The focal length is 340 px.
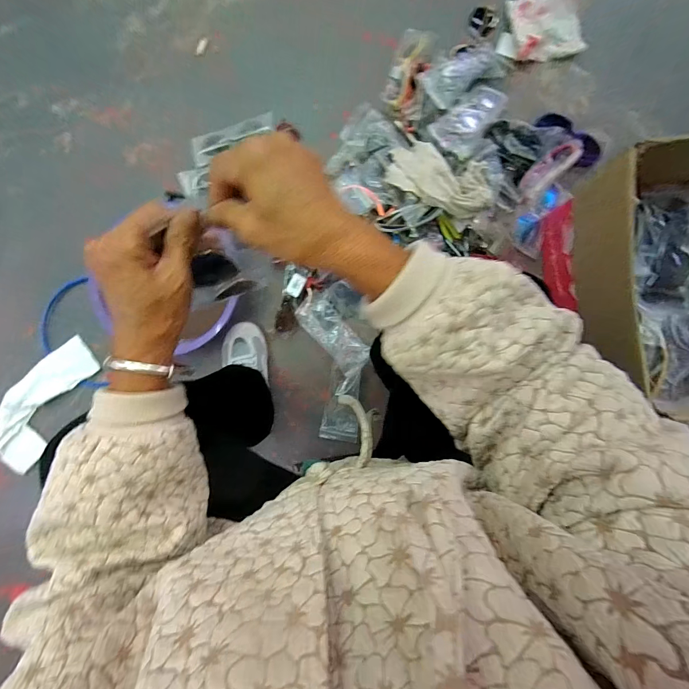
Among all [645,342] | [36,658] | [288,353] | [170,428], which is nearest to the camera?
[36,658]

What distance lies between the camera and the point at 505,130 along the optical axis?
0.713m

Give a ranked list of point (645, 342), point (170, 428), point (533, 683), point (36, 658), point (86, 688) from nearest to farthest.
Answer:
1. point (533, 683)
2. point (86, 688)
3. point (36, 658)
4. point (170, 428)
5. point (645, 342)

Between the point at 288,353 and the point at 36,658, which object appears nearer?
the point at 36,658

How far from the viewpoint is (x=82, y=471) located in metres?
0.223

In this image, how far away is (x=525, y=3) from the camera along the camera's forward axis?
0.735 meters

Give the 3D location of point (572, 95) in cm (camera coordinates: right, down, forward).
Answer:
(46.9, -51.5, 72.1)

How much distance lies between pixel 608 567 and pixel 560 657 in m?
0.033

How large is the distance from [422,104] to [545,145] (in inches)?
10.17

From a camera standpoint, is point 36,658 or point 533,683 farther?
point 36,658

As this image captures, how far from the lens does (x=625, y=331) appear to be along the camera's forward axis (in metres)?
0.486

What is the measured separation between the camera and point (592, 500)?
161mm

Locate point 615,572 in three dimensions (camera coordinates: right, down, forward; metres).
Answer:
(0.089, 0.075, 0.114)

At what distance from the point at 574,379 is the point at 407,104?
737 millimetres

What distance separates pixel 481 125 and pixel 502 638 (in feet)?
2.690

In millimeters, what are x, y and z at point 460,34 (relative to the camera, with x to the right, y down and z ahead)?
(244, -661, 738)

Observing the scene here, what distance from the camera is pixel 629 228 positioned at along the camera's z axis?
18.79 inches

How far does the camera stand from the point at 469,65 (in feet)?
2.308

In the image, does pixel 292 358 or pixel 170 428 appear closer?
pixel 170 428

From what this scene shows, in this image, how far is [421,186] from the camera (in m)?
0.644

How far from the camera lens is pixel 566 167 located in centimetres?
68.6

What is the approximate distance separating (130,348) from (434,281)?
0.216 metres

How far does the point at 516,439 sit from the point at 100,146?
1.051 metres
